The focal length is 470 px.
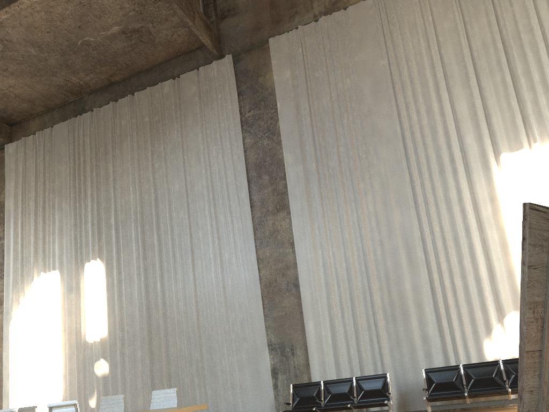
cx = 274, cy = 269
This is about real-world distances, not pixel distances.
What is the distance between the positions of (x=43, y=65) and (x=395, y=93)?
8803 millimetres

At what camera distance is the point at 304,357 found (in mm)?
9668

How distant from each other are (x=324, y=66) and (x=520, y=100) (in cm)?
405

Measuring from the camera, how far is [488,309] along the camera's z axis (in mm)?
8300

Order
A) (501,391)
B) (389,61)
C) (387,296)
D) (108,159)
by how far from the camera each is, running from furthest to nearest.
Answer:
(108,159), (389,61), (387,296), (501,391)

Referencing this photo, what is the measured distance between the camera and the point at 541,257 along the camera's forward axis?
184cm

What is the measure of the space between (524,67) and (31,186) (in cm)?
1255

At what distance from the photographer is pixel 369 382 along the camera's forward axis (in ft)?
26.9

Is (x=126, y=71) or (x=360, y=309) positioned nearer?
(x=360, y=309)

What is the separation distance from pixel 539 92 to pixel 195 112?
740 centimetres

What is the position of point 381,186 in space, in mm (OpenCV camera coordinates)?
(2154, -1669, 9443)

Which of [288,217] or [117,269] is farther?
[117,269]

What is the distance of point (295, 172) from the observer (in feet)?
33.6

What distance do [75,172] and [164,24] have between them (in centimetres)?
455

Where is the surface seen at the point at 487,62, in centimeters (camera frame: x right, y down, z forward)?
(408, -398, 904)

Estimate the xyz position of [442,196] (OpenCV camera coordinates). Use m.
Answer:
(3.20, -1.40, 8.99)

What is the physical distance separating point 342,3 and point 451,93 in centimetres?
352

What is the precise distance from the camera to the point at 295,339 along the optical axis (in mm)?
9806

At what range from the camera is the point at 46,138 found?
1342 cm

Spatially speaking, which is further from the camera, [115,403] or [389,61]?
[389,61]

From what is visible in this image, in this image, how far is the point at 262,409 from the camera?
31.8 ft

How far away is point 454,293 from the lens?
338 inches

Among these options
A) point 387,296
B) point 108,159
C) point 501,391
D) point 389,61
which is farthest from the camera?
point 108,159
